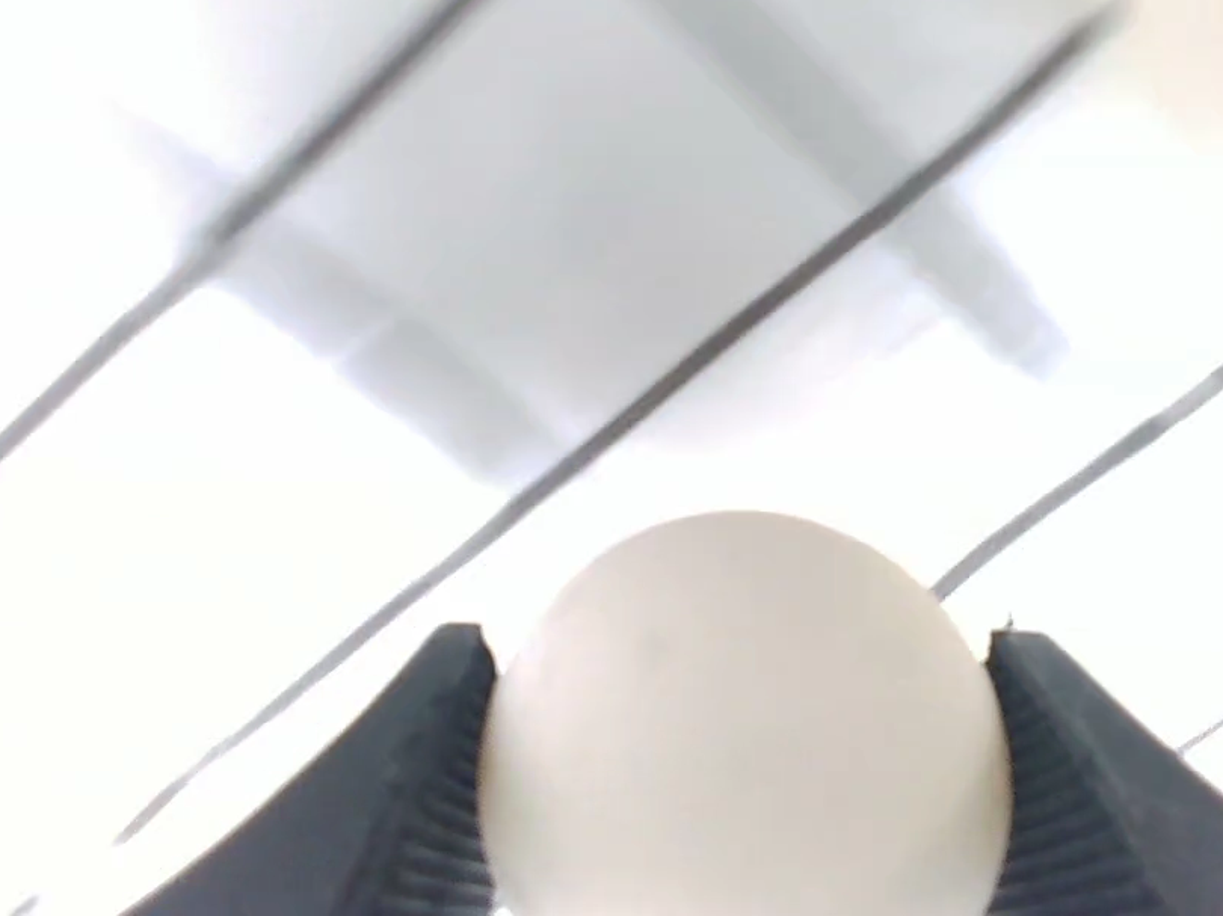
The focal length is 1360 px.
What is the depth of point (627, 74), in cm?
11.9
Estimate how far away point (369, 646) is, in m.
0.147
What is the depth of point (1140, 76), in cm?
12.6
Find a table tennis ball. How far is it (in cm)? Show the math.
Location: (746, 767)
Edges: (489, 714), (998, 714)
Span in pixels = 998 - 489 = 509 px
True span: about 3.7 cm
Distance from the camera = focal length * true span / span in pixels = 1360 * 3.7 / 509 = 9.9 cm
